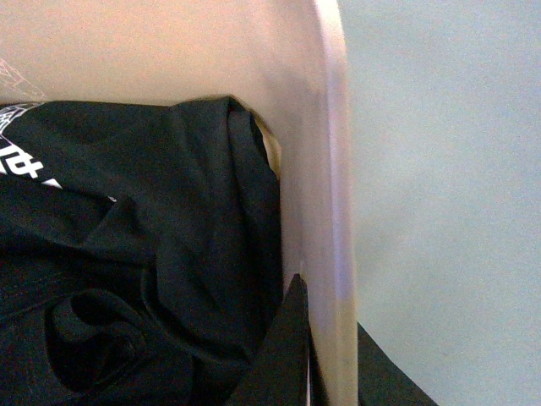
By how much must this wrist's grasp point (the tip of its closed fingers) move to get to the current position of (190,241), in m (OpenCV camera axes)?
(-0.054, -0.003, 0.092)

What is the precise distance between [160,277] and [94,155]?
8.3cm

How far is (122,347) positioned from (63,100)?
161 mm

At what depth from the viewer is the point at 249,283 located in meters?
0.191

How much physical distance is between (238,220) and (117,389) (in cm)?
11.8

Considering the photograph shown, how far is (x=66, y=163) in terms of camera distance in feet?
0.672

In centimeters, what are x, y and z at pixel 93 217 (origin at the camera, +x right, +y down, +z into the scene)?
(-11.1, 0.7, 21.0)

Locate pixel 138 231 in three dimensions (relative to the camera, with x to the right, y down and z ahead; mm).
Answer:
(-79, 14, 200)

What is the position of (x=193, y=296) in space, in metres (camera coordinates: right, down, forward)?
(-0.044, 0.051, 0.191)

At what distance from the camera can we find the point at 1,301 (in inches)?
7.39

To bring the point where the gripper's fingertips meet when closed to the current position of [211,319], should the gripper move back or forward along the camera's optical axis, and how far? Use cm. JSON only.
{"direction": "forward", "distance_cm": 8.9}

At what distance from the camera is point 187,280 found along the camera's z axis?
192mm

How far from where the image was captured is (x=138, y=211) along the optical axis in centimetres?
19.8

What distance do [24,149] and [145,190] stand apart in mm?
85

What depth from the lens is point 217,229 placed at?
193mm

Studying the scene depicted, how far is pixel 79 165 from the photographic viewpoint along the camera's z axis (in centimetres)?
20.3

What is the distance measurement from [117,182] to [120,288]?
0.215 ft

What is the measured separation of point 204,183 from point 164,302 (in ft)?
0.237

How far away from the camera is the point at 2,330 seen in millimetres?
183

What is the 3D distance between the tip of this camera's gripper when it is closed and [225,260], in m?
0.097

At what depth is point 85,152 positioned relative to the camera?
201 mm

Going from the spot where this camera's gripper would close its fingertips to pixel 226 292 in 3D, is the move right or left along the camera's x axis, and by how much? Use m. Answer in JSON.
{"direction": "left", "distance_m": 0.033}
